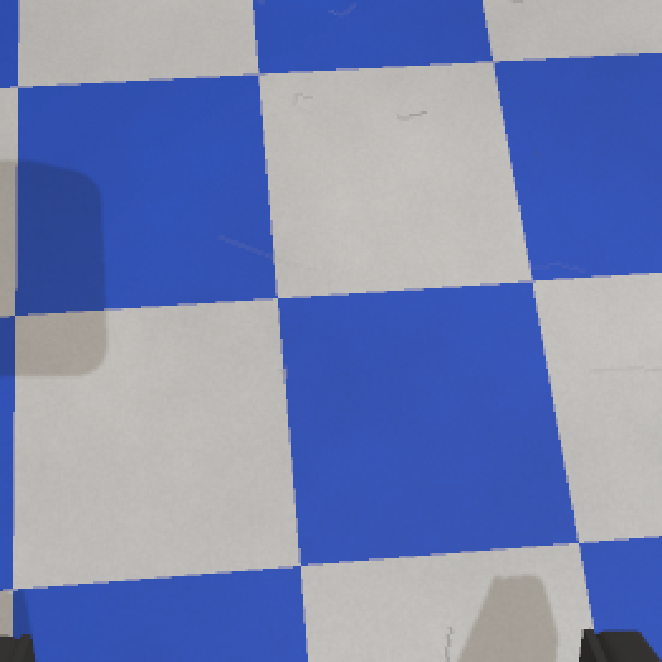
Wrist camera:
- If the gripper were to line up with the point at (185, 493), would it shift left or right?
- Left.
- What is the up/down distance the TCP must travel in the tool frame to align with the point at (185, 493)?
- Up: 8 mm.
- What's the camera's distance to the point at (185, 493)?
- 150 mm.
